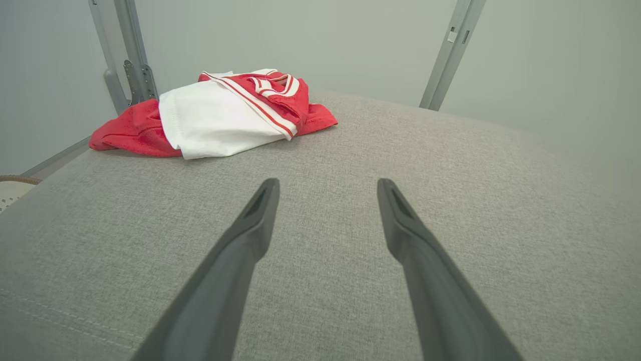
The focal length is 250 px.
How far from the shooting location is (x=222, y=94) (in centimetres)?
29.6

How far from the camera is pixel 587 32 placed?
611 millimetres

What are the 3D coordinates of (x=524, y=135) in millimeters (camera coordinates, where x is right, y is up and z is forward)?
(377, 66, 440)

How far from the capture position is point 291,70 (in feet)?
2.643

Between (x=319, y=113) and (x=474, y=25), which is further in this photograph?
(x=474, y=25)

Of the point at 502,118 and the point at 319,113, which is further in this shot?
the point at 502,118

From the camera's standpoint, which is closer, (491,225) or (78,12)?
(491,225)

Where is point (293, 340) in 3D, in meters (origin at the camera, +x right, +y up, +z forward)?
(-0.018, -0.113, 0.159)

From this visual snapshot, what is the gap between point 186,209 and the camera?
218mm

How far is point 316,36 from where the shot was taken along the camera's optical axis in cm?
73.4

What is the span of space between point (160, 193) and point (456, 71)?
826 millimetres

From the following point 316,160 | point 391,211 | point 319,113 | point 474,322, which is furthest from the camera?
point 319,113

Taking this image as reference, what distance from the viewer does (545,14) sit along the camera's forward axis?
0.611 meters

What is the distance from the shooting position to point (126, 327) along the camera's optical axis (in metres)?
0.155

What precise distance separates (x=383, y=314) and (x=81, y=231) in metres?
0.251

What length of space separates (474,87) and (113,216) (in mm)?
908

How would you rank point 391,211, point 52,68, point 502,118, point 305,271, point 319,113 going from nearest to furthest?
point 391,211 → point 305,271 → point 319,113 → point 52,68 → point 502,118

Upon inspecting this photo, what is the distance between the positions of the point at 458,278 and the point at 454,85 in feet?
2.789

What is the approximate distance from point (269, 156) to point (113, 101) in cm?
83.3

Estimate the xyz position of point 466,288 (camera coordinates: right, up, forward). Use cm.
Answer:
(3.7, -3.0, 6.1)

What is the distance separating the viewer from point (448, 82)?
29.76 inches

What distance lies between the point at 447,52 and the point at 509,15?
16.9 cm

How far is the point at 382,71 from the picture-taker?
2.494ft
